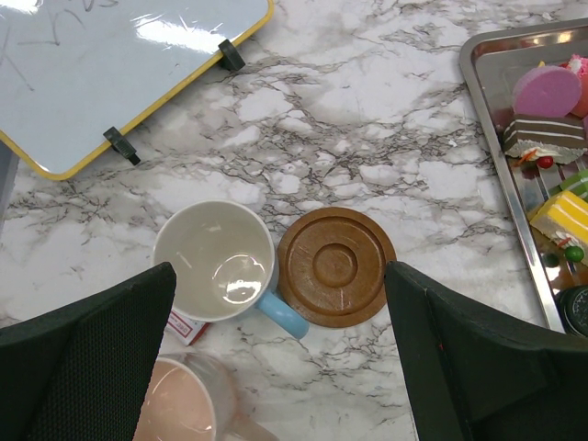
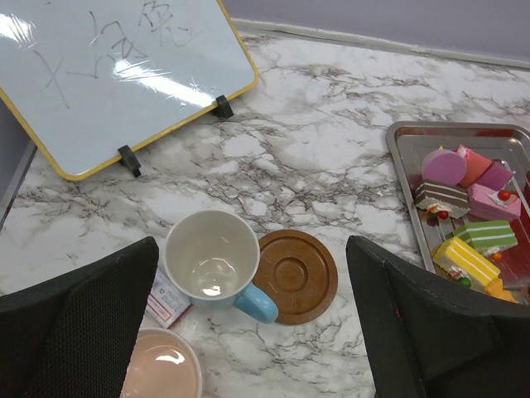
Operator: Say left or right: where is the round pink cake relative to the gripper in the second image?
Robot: Right.
